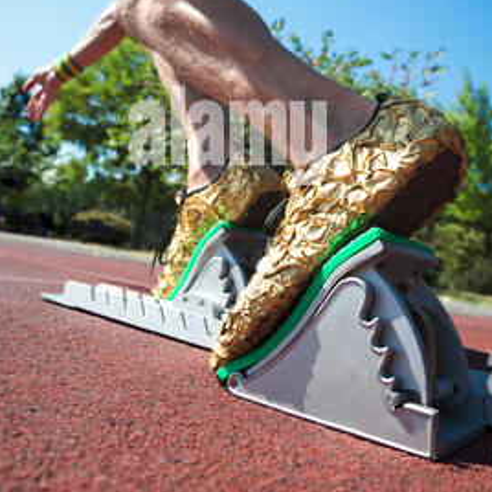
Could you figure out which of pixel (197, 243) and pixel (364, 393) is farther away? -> Pixel (197, 243).
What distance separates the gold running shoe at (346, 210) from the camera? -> 52.6 centimeters.
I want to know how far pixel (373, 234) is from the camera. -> 50.7 centimeters.
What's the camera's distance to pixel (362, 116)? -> 55.5 centimeters.
